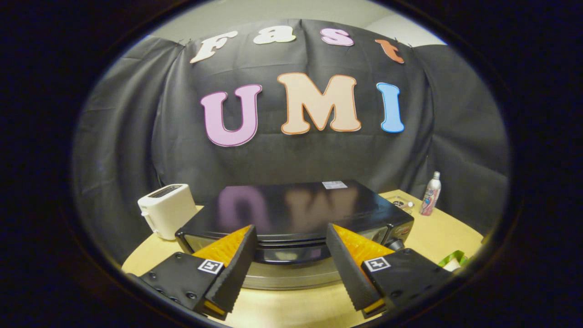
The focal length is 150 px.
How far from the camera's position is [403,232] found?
0.150 metres

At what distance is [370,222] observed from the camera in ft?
0.529

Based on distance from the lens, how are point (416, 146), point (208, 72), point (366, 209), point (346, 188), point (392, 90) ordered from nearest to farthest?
point (366, 209) → point (346, 188) → point (208, 72) → point (392, 90) → point (416, 146)

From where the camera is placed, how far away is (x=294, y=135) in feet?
1.994

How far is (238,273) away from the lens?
7.2 cm

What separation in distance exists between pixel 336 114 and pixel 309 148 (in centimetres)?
20.9

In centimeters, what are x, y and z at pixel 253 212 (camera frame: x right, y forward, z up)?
(-6.0, 20.3, -7.1)

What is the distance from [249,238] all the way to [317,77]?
0.702 metres

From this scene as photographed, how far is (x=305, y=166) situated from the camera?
0.649 m

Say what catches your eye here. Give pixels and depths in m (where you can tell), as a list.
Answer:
- white slot toaster (167, 209)
- dark handle bar (291, 253): 0.133 m
- wooden table (428, 237)
- black toaster oven (291, 212): 0.205 m
- tall slim bottle (431, 193)
- small clear container (401, 202)

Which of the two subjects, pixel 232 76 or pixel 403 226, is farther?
pixel 232 76

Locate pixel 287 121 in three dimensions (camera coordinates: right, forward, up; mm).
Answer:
(-32, 585, 227)

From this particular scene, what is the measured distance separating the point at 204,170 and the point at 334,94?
0.718 meters

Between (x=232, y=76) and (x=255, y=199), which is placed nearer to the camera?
(x=255, y=199)

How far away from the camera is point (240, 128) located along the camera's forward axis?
23.32 inches

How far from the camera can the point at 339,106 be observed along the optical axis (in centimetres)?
57.4

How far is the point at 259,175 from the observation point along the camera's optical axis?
653 millimetres

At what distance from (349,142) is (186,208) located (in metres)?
0.734
